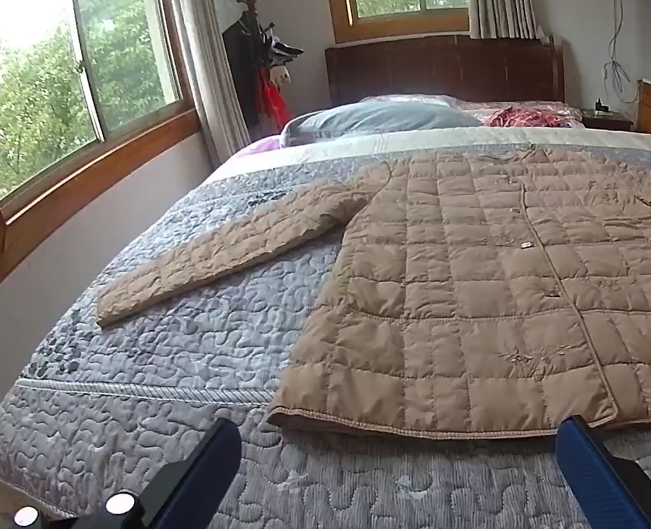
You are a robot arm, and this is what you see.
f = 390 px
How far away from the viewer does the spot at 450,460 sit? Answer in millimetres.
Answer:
235 millimetres
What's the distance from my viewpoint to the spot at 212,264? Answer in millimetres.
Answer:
521 millimetres
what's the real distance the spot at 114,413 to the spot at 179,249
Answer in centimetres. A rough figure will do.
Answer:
31 centimetres
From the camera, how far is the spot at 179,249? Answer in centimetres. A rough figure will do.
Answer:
60 centimetres
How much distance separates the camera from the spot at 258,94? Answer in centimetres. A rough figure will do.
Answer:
237 centimetres
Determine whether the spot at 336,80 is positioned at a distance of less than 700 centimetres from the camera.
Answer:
yep
